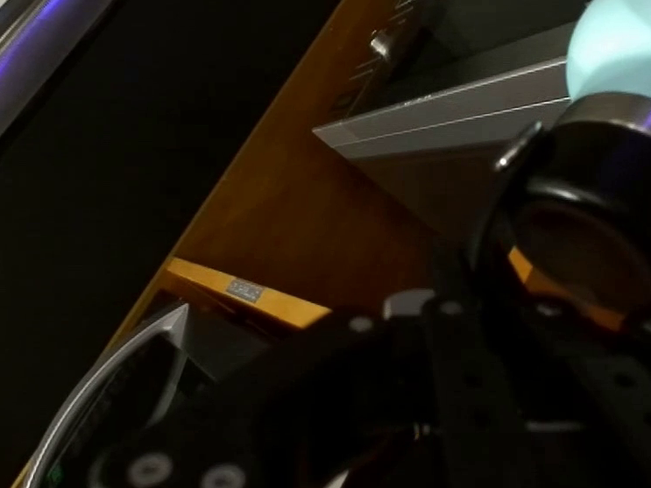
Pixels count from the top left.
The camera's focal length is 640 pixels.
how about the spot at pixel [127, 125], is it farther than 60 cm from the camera yes
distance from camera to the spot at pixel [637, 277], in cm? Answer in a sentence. Looking through the camera, the spot at pixel [637, 277] is about 14.1 cm away.
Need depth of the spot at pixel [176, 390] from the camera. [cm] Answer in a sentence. The distance between the lens and the spot at pixel [176, 390] is 68.7 cm.
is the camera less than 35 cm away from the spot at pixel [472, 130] no
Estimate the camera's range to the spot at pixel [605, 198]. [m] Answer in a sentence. The depth of the spot at pixel [605, 198] is 0.137 m.
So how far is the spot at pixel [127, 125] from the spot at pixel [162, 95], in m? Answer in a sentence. From the spot at pixel [127, 125] to the spot at pixel [162, 95] it is 0.059 m.
